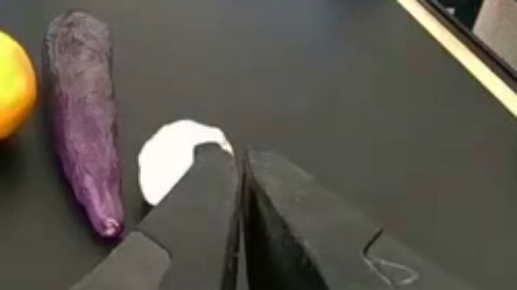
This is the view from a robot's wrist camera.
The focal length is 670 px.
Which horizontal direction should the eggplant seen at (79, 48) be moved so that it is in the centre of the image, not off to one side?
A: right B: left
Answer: A
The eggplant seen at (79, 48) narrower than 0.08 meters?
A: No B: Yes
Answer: B
